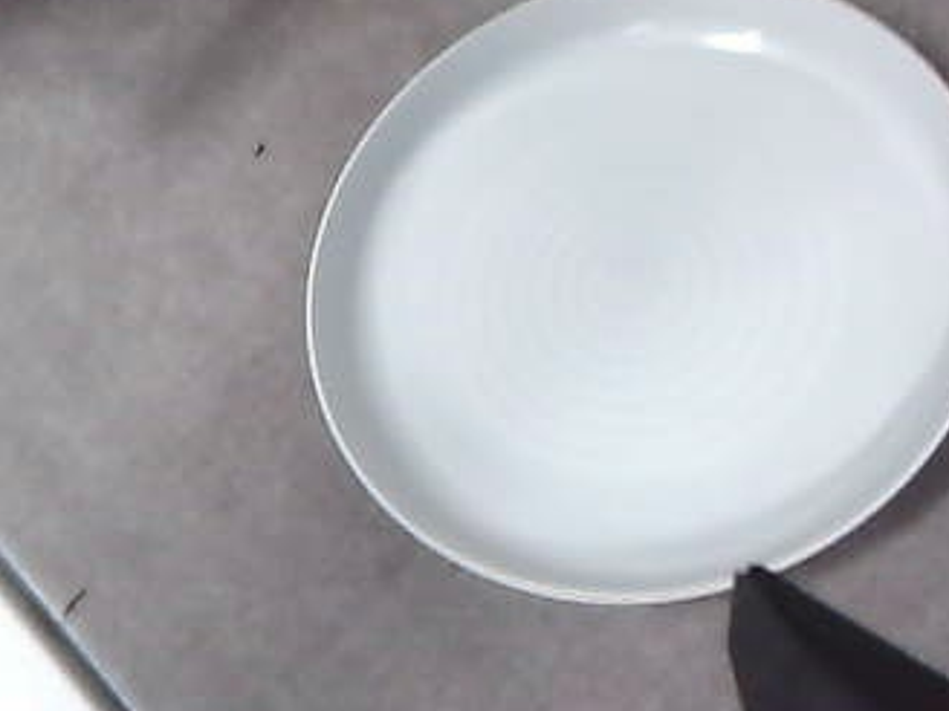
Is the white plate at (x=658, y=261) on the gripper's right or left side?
right

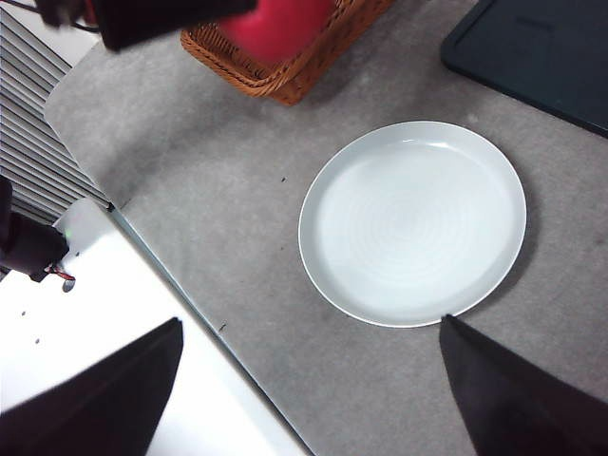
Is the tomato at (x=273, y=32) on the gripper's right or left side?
left

